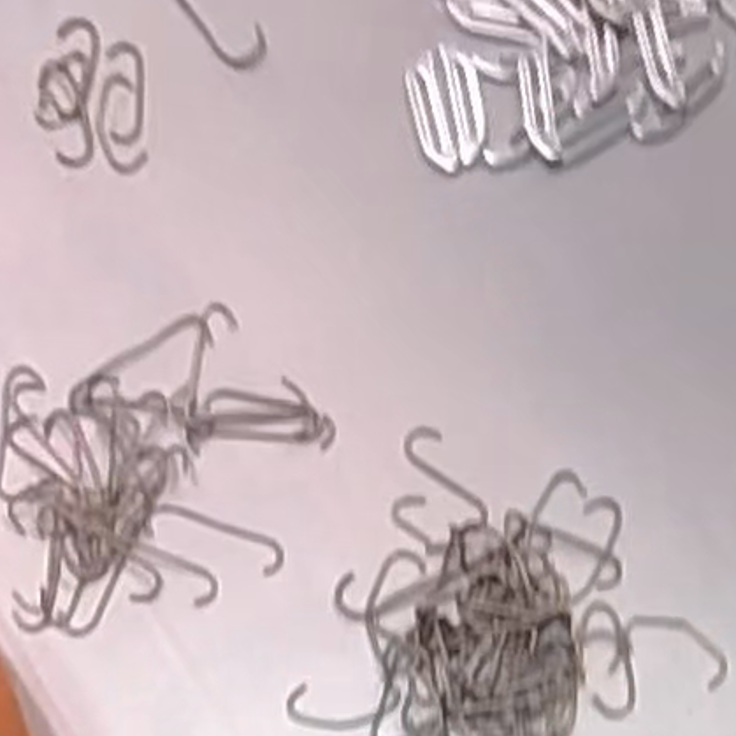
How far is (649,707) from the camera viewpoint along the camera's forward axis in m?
0.337

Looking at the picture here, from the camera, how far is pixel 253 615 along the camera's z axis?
356 millimetres

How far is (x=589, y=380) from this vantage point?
37.2cm

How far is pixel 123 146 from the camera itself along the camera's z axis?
0.409 m

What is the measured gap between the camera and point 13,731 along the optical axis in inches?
12.58

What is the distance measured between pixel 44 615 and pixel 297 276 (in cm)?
12.9

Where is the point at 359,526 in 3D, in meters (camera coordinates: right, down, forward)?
(-0.002, 0.048, 0.362)

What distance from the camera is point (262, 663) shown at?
1.151 ft

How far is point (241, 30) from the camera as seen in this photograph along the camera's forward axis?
41.9 centimetres

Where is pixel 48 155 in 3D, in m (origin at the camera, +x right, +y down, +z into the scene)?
(-0.100, -0.065, 0.411)

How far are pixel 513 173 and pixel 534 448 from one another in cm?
9.1

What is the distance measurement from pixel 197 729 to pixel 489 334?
0.488 feet

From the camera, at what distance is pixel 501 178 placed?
395 mm

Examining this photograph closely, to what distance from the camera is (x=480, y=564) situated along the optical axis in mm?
352

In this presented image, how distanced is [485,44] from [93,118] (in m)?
0.128

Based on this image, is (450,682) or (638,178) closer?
(450,682)

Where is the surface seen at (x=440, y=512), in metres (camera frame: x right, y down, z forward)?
(0.022, 0.044, 0.360)

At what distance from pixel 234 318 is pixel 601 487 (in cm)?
12.5

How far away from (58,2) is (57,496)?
6.52 inches
